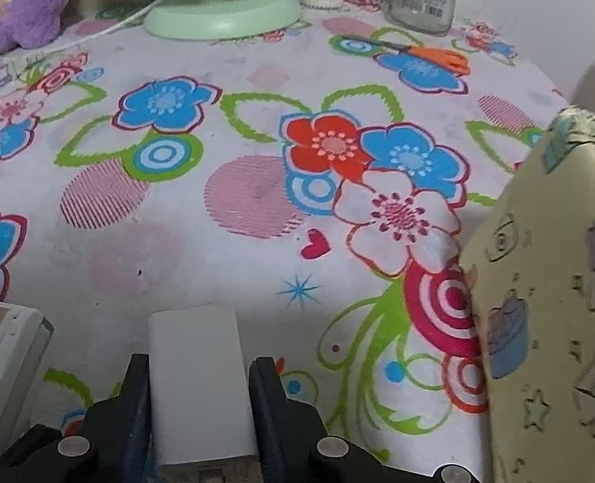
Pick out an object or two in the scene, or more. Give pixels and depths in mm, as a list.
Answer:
- white charger [198,388]: 97 mm

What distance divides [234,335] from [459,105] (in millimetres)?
277

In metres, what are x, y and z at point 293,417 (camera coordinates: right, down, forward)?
(0.000, 0.041, 0.091)

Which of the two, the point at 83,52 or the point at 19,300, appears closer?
the point at 19,300

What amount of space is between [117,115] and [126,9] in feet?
0.934

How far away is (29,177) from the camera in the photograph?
0.730ft

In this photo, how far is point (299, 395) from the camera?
15.0 centimetres

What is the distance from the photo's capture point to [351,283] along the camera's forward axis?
18.5 cm

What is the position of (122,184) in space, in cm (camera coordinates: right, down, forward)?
(-9.9, -3.4, 21.9)

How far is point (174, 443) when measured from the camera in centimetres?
8.5

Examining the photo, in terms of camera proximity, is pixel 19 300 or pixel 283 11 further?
pixel 283 11

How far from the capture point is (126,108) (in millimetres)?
275

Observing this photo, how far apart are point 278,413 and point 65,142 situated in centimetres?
24.4

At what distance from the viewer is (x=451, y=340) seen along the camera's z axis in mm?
170

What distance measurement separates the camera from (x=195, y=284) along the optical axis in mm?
179

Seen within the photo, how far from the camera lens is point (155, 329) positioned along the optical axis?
0.107 m

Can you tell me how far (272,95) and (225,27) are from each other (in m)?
0.128
